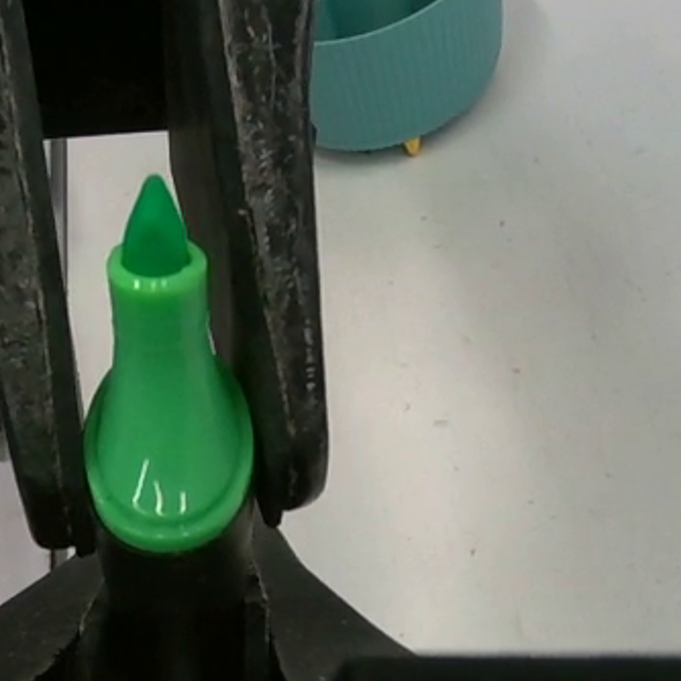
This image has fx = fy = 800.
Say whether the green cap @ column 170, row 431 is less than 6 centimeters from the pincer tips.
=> no
